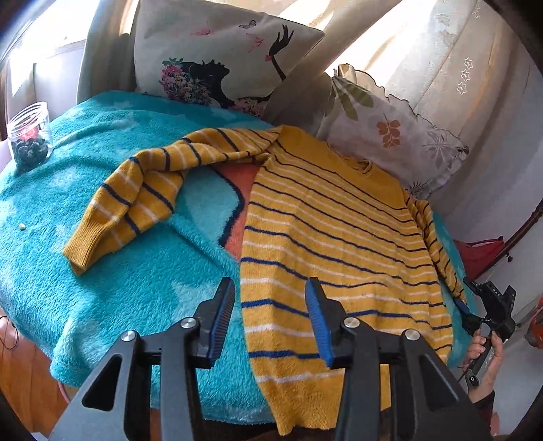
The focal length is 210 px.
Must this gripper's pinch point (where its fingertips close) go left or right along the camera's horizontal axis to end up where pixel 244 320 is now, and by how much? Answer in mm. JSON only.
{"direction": "left", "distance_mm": 21}

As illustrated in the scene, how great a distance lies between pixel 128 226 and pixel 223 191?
129mm

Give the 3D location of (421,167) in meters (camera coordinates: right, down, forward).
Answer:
(0.430, -0.171, 0.462)

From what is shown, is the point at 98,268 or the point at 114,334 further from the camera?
the point at 98,268

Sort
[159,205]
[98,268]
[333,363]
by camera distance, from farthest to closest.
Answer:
[159,205]
[98,268]
[333,363]

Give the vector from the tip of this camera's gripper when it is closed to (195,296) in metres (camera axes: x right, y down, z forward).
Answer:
(-0.065, 0.026, 0.036)

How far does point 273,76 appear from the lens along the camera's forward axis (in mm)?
334

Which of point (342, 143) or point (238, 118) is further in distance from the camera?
point (342, 143)

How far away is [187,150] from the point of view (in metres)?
0.223

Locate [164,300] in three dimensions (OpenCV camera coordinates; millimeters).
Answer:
(-90, 62, 152)

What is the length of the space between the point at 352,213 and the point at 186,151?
0.892ft

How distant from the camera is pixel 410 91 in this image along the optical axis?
1.194 ft

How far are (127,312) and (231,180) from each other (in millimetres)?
208

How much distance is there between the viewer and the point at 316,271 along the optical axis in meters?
0.226

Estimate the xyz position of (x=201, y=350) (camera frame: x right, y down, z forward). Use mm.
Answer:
(-25, 44, 63)

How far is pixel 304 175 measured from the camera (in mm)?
337

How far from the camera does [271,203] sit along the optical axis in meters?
0.264

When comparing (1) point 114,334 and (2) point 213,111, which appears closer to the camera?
(1) point 114,334

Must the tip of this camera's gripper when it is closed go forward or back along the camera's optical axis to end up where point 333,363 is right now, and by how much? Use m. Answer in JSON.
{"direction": "back", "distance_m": 0.070}

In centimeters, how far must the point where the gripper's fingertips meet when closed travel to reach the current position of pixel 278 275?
5.7

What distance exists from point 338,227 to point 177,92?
42.8cm

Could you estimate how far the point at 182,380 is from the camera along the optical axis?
0.046m

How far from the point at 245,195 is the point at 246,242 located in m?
0.085

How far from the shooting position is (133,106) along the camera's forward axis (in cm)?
32.0

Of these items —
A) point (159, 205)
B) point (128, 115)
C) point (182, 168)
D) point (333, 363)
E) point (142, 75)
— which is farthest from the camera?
point (142, 75)

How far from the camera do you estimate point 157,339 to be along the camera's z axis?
64 millimetres

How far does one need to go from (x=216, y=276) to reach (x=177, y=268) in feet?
0.124
